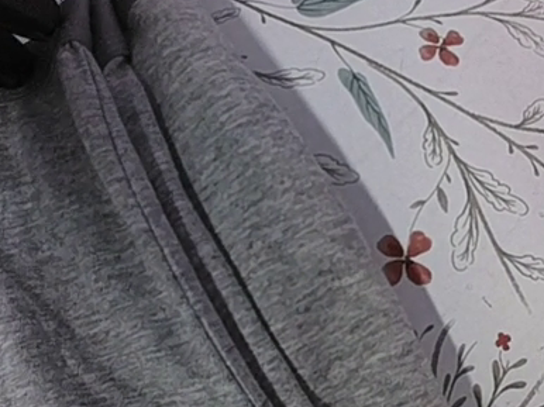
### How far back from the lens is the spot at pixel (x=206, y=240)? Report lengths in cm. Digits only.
10.6

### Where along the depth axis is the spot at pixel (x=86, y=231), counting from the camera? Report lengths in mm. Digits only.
113

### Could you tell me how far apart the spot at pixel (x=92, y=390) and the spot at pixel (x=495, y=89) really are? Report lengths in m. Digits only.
0.127

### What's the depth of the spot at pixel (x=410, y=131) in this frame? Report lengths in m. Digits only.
0.119

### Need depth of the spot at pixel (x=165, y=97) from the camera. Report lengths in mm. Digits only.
119

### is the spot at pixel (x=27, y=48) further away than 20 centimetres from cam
No

